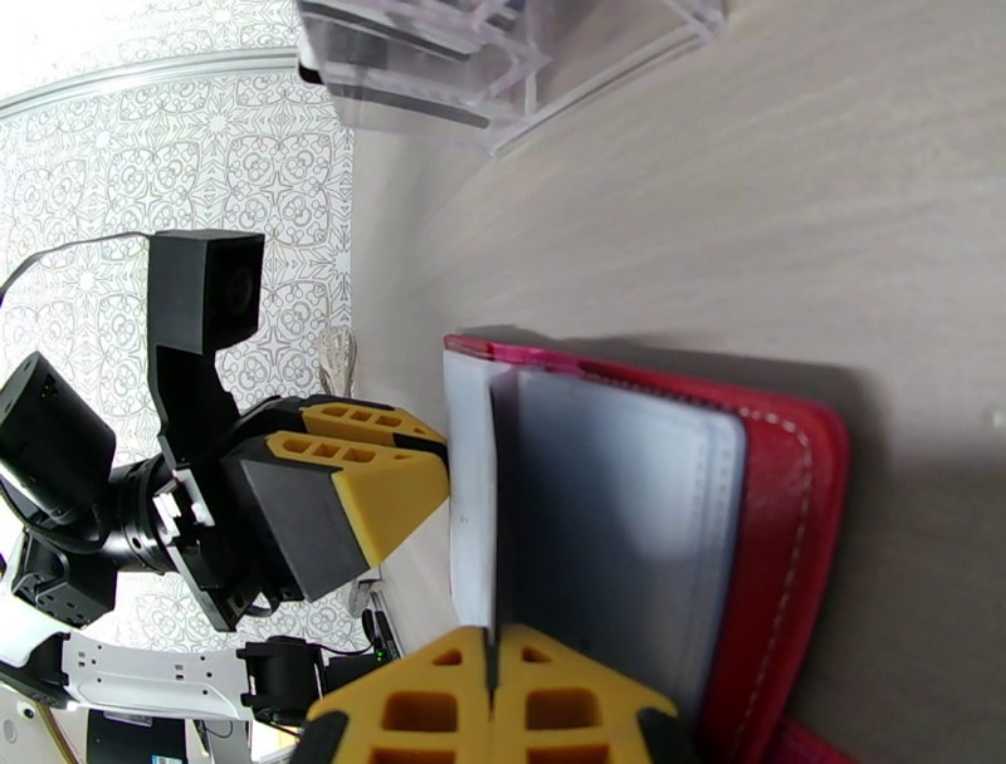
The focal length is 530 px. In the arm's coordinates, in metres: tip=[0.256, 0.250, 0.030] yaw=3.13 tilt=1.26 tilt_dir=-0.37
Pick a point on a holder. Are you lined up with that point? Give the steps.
Holder: pixel (786, 527)
Spot straight below the gripper: (579, 636)
Offset right in the picture ~ 0.043 m
Offset up in the picture ~ 0.038 m
Picture right, in the arm's axes = (cos(yaw), sin(yaw)) = (cos(3.13), sin(3.13)) = (-1.000, 0.012)
Picture up, in the arm's axes = (-sin(yaw), cos(yaw)) = (-0.012, -1.000)
Move = offset right * picture right + offset up * picture up = 0.043 * (-1.000, 0.012) + 0.038 * (-0.012, -1.000) = (-0.043, -0.037) m
Target = tip + move = (0.256, 0.250) + (-0.043, -0.037) = (0.213, 0.213) m
Distance to move = sqrt((-0.043)**2 + (-0.037)**2) = 0.057 m
Lined up (within 0.02 m)? 0.057 >= 0.02, so no
